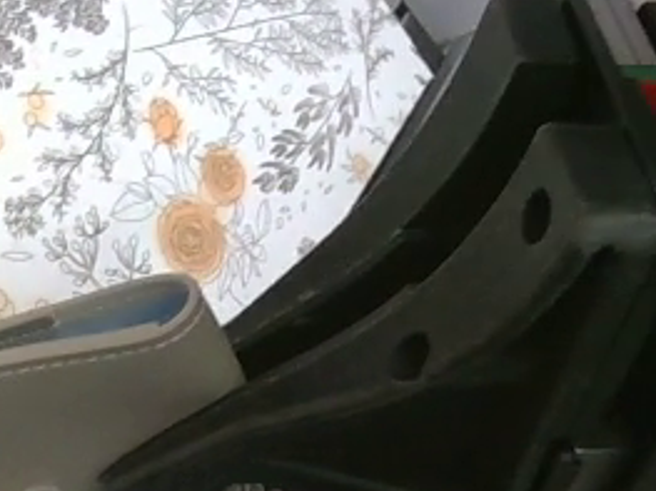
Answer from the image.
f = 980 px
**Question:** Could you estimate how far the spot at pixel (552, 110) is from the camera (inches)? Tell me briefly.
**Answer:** The range from the camera to the spot at pixel (552, 110) is 6.5 in.

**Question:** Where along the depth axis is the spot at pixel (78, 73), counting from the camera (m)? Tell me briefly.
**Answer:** Looking through the camera, the spot at pixel (78, 73) is about 0.438 m away.

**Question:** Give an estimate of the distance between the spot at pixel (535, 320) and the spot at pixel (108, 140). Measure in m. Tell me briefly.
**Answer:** From the spot at pixel (535, 320) to the spot at pixel (108, 140) it is 0.330 m.

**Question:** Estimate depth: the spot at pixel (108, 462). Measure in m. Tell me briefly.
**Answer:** From the viewpoint of this photo, the spot at pixel (108, 462) is 0.188 m away.

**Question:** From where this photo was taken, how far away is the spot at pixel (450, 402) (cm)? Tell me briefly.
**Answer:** In camera coordinates, the spot at pixel (450, 402) has a depth of 17.0 cm.

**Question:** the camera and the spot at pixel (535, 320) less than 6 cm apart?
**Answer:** No

